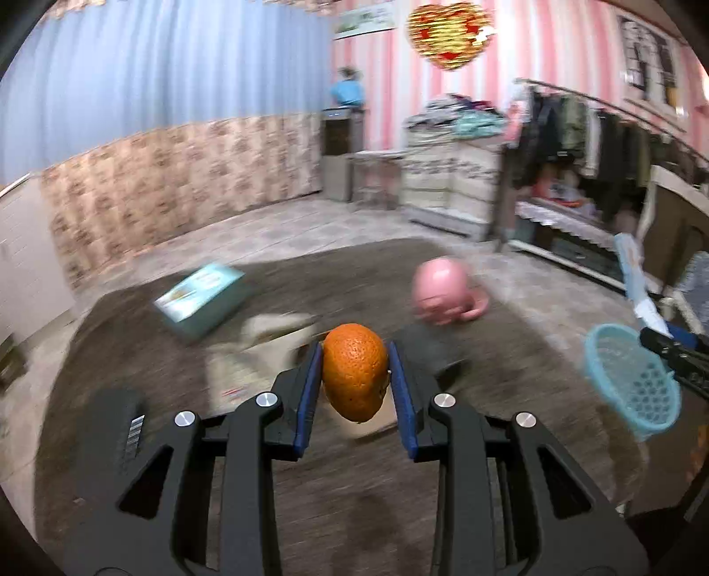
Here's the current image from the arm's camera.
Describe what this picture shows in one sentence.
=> A gripper with blue-lined fingers holds an orange fruit above a dark rug scattered with objects, in a room with blue and floral curtains, pink striped wallpaper and a rack of clothes.
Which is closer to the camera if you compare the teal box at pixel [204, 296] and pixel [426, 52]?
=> The teal box at pixel [204, 296]
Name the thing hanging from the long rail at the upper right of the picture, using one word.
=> Clothes
